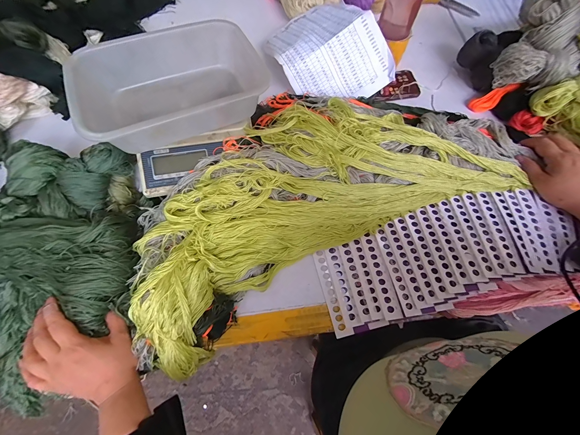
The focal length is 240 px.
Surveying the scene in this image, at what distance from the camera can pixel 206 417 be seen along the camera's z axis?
863mm

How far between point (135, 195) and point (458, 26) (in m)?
0.913

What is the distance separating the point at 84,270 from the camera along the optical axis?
13.10 inches

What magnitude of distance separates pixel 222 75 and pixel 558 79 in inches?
25.18

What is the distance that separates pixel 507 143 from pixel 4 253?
0.817 metres

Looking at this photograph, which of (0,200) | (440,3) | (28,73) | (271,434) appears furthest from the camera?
(271,434)

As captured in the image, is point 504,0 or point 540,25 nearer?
point 540,25

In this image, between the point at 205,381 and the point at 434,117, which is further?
the point at 205,381

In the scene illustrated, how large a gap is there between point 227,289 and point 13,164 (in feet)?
1.290

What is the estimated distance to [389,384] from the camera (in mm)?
254

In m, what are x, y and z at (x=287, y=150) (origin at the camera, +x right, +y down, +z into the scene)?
(-0.004, -0.110, 0.404)

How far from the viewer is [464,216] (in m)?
0.406

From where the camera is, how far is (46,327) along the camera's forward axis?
12.70 inches

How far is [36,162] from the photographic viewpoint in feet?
1.251

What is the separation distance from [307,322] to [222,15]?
0.831m

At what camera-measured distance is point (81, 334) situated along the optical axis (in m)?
0.330

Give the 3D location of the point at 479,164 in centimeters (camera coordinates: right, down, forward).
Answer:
(32.4, -9.1, 41.7)

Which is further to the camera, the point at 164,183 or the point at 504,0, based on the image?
the point at 504,0

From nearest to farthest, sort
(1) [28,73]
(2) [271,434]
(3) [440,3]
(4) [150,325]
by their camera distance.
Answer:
1. (4) [150,325]
2. (1) [28,73]
3. (3) [440,3]
4. (2) [271,434]

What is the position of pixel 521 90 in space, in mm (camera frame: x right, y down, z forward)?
(477, -260, 501)

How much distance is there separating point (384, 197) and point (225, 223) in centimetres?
26.2

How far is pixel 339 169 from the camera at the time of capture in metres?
0.398

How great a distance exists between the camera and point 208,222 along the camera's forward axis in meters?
0.385
